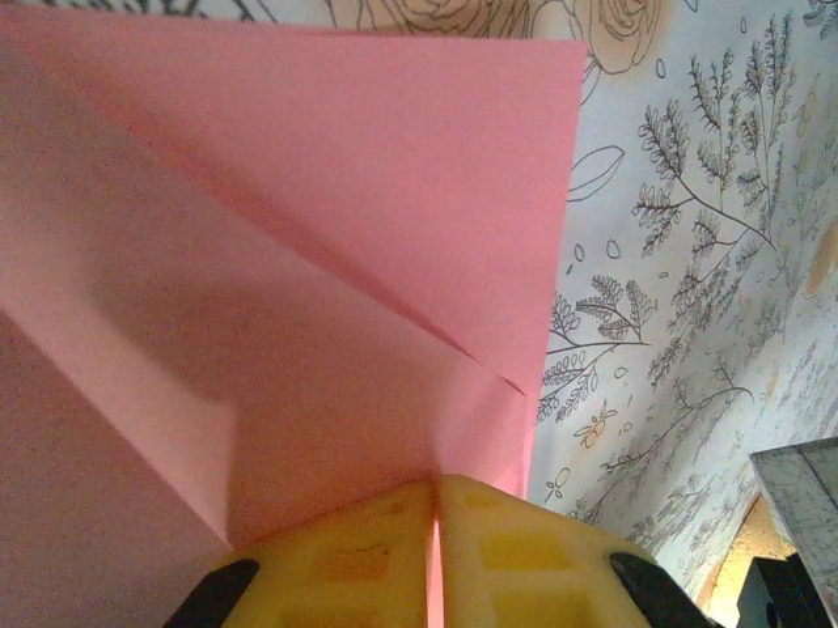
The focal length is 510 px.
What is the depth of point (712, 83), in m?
0.118
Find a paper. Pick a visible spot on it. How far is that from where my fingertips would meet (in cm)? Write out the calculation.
Where the fingertips would meet: at (433, 501), depth ≈ 9.4 cm
Paper: at (300, 262), depth ≈ 6.2 cm
Forward = object depth − fingertip depth = 6.2 − 9.4 = -3.2 cm
Right of the fingertips ≈ -1.7 cm
Down from the fingertips ≈ -4.1 cm
Distance = √(forward² + right² + down²) = √((-3.2)² + (-1.7)² + (-4.1)²) = 5.5 cm
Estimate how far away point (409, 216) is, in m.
0.070
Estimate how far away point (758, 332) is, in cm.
20.7
